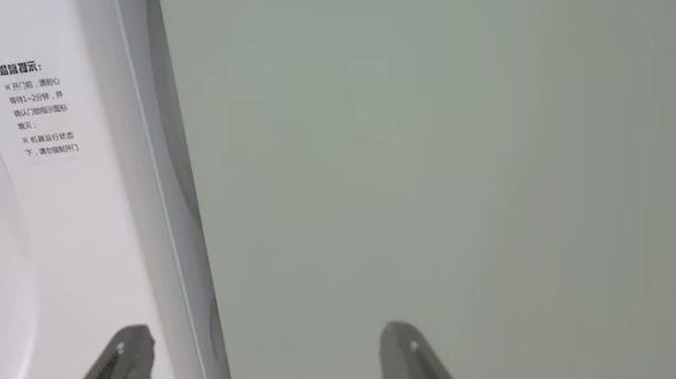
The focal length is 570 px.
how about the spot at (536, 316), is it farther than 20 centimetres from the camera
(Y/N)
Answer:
Y
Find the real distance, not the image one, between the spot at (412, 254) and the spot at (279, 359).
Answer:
Around 11 centimetres
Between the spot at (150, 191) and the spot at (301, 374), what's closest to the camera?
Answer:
The spot at (150, 191)
